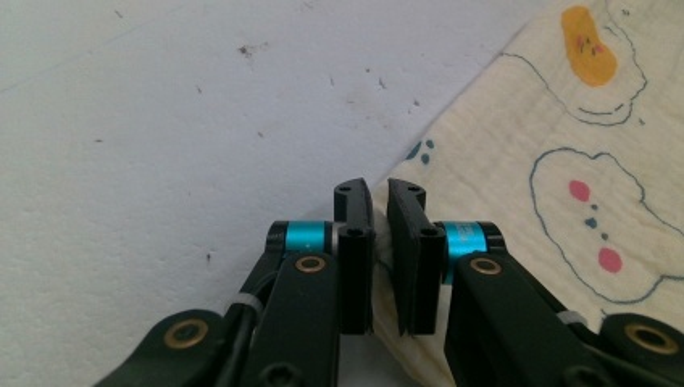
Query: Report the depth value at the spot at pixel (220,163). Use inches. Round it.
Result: approximately 5 inches
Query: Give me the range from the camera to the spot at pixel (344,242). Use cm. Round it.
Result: approximately 8 centimeters
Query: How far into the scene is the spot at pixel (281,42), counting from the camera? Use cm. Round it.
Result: approximately 15 centimeters
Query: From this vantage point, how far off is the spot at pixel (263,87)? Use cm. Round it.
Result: approximately 14 centimeters
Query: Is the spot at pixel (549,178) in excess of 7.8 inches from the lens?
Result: no
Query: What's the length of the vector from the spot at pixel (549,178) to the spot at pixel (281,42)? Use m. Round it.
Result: approximately 0.12 meters
